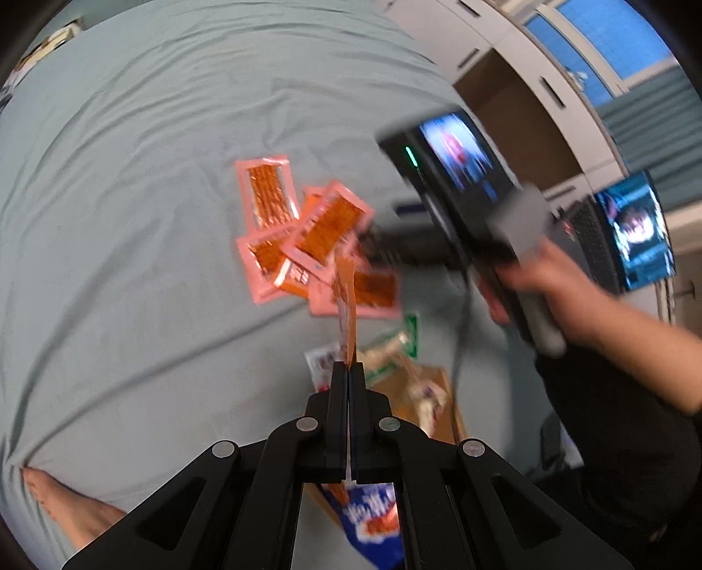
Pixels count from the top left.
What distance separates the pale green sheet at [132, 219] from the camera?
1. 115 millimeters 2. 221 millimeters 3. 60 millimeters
2
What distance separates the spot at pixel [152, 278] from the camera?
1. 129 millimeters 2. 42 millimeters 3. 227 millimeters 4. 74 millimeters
3
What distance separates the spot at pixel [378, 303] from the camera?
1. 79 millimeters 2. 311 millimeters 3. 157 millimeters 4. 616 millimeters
2
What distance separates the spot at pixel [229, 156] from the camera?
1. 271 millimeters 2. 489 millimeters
1
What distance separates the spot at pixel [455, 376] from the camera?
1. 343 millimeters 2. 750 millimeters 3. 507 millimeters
1
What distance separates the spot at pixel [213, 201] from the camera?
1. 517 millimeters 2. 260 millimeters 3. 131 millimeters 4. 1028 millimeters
2
